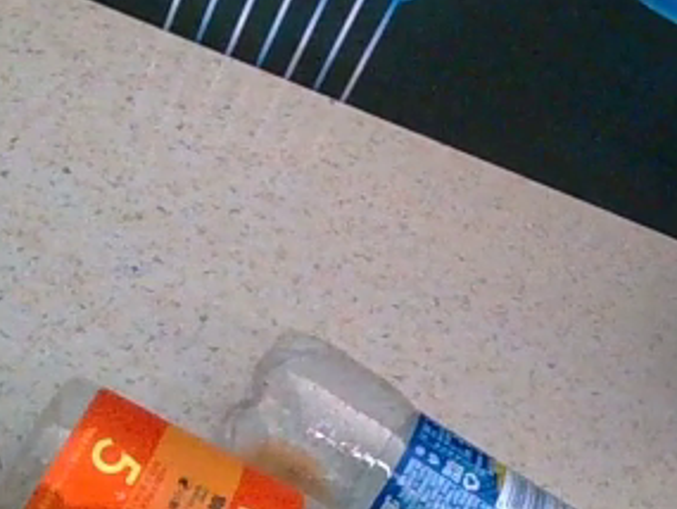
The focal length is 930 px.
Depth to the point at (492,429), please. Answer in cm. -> The camera is 44.8 cm from the point at (492,429).
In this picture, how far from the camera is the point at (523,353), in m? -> It's roughly 0.495 m from the lens.
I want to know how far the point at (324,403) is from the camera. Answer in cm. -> It's roughly 34.4 cm from the lens.
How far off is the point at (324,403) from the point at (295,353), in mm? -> The distance is about 23 mm.
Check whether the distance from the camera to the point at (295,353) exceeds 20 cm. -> yes
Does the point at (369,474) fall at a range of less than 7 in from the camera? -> no
